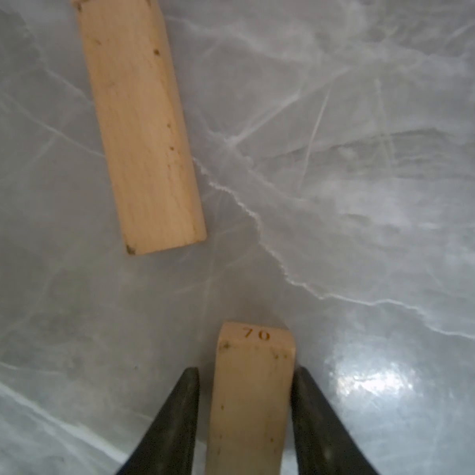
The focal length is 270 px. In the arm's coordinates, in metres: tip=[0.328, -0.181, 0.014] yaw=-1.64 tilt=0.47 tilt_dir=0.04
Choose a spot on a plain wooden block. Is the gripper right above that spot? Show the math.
Plain wooden block: at (254, 370)
Going straight down, the gripper lands at: (243, 385)
Offset right in the picture ≈ 0.004 m
Offset up in the picture ≈ 0.010 m
Picture right, in the arm's axes = (cos(yaw), sin(yaw)) = (cos(-1.64), sin(-1.64)) = (-0.069, -0.998)
Picture up, in the arm's axes = (-sin(yaw), cos(yaw)) = (0.998, -0.069)
Move = offset right · picture right + offset up · picture up = 0.004 · (-0.069, -0.998) + 0.010 · (0.998, -0.069) = (0.010, -0.005) m
New position = tip + move = (0.328, -0.181) + (0.010, -0.005) = (0.338, -0.186) m
Distance to move = √(0.010² + (-0.005)²) = 0.011 m
Lined up (within 0.02 m)? 0.011 < 0.02, so yes
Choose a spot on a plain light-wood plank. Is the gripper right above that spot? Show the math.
Plain light-wood plank: at (124, 40)
Going straight down, the gripper lands at: (243, 385)
Offset right in the picture ≈ -0.035 m
Offset up in the picture ≈ 0.107 m
Picture right, in the arm's axes = (cos(yaw), sin(yaw)) = (cos(-1.64), sin(-1.64)) = (-0.069, -0.998)
Picture up, in the arm's axes = (-sin(yaw), cos(yaw)) = (0.998, -0.069)
Move = offset right · picture right + offset up · picture up = -0.035 · (-0.069, -0.998) + 0.107 · (0.998, -0.069) = (0.109, 0.028) m
New position = tip + move = (0.328, -0.181) + (0.109, 0.028) = (0.437, -0.153) m
Distance to move = √(0.109² + 0.028²) = 0.113 m
Lined up (within 0.02 m)? 0.113 ≥ 0.02, so no
